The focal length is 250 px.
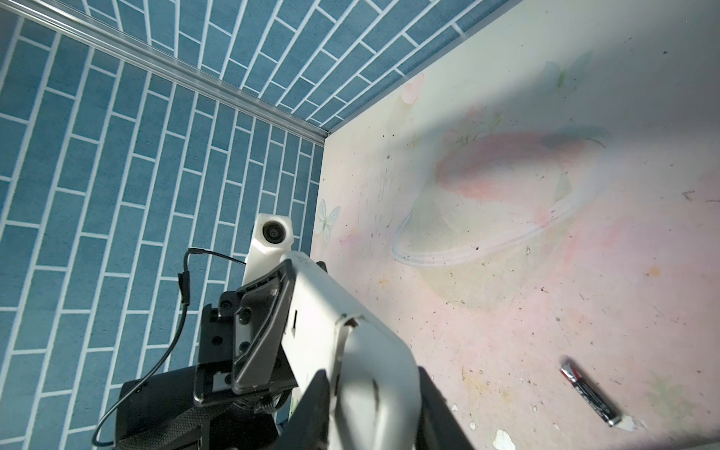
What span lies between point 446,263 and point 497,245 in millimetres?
66

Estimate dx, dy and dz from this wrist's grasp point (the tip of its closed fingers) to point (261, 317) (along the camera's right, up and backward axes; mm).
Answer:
(-74, -4, -88)

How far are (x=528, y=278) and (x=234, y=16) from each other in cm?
55.3

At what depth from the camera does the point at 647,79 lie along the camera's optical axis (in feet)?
0.684

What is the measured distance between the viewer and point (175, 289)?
0.526 meters

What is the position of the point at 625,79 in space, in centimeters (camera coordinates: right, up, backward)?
(22.4, 12.7, -21.9)

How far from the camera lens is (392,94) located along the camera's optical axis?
47.9cm

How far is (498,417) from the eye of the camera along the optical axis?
253mm

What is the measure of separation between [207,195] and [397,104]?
0.450m

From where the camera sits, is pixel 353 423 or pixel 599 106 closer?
pixel 353 423

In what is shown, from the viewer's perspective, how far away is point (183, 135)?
545 mm

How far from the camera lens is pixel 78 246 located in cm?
44.5

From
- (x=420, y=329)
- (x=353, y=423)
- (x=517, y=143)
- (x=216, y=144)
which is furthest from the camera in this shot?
(x=216, y=144)

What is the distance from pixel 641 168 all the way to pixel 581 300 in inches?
4.34

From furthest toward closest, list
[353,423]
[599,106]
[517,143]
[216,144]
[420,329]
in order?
[216,144] > [420,329] > [517,143] > [599,106] > [353,423]

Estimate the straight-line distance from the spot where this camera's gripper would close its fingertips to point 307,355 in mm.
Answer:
40

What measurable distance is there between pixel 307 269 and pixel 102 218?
55.5 centimetres

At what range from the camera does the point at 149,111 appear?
20.13 inches

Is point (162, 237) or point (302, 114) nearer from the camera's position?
point (162, 237)

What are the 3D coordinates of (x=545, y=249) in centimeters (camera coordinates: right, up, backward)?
(17.2, -1.3, -24.5)

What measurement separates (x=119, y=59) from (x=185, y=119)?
0.424ft

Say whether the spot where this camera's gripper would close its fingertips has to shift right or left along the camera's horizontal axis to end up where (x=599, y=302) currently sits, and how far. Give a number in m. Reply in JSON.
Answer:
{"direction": "right", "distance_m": 0.193}

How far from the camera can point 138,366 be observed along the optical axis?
1.600 feet

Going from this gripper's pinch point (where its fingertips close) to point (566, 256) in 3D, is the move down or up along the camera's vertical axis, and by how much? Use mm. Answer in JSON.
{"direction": "up", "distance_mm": 33}

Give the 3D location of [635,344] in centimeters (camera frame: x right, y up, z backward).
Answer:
(20.2, -7.6, -18.9)

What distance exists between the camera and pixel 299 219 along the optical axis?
0.703 meters

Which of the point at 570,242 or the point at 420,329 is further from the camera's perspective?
the point at 420,329
